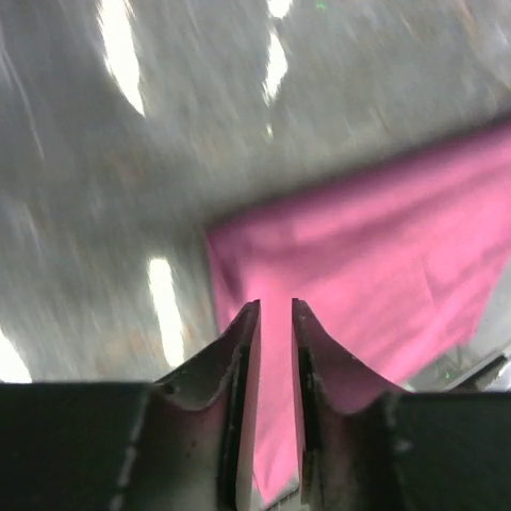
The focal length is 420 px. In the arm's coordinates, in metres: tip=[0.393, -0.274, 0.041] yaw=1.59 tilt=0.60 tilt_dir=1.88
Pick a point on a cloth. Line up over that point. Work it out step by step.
Cloth: pixel (397, 250)
Spot straight below the gripper: (241, 270)
Offset right in the image ~ 0.100 m
Offset up in the image ~ -0.039 m, after correcting for the viewing angle (in raw pixels, the point is above the landing spot)
Image right, in the arm's axes = (cos(yaw), sin(yaw)) = (cos(1.59), sin(1.59)) = (-0.019, 1.000)
Image up, in the arm's axes = (-sin(yaw), cos(yaw)) = (-1.000, -0.019)
Move = offset right * image right + offset up * image up = 0.100 * (-0.019, 1.000) + (-0.039) * (-1.000, -0.019) = (0.037, 0.101) m
Goal = tip + move = (0.393, -0.274) + (0.037, 0.101) = (0.430, -0.173) m
Distance to move = sqrt(0.037**2 + 0.101**2) = 0.108 m
Already lined up (within 0.02 m)? 0.108 >= 0.02, so no
